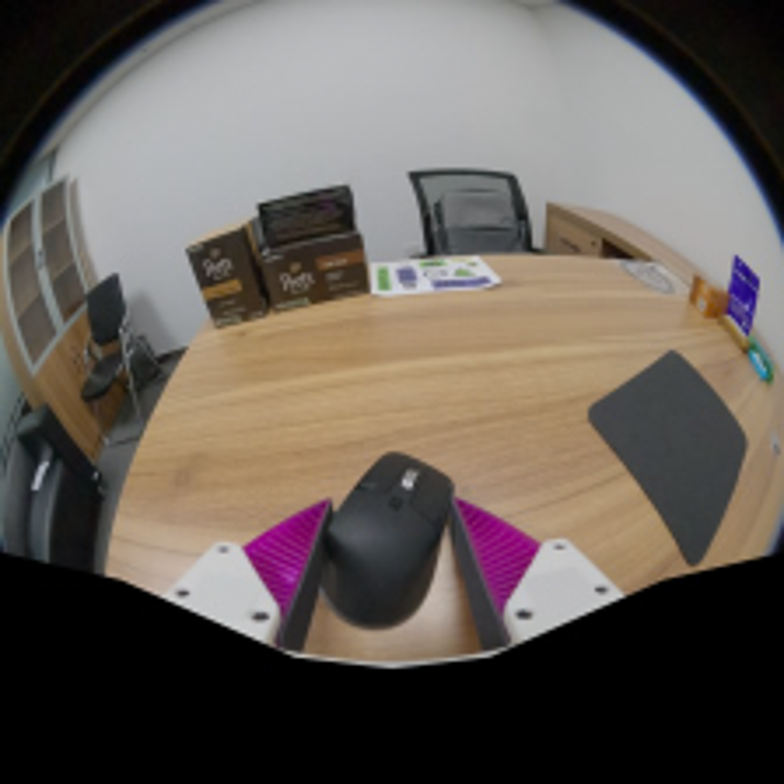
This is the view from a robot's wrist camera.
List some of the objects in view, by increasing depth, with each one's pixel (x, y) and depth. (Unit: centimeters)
black coffee box: [232, 288], 38.6 cm
black coffee box: [320, 271], 40.4 cm
printed paper sheet: [442, 274], 47.4 cm
black chair: [463, 211], 80.8 cm
low wooden cabinet: [568, 229], 101.4 cm

